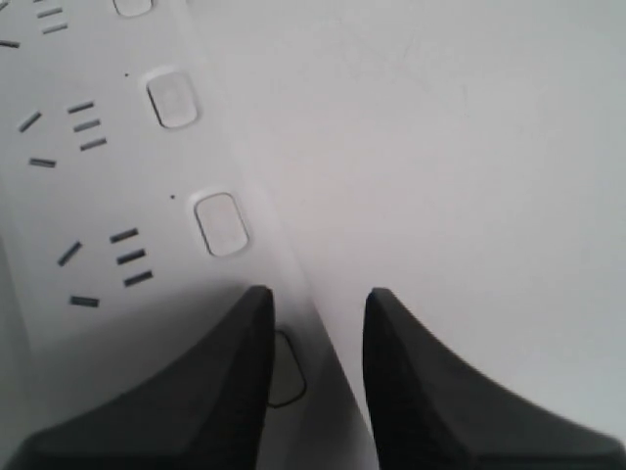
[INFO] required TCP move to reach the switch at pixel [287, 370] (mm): 8 to the left, then 5 down, then 1 back
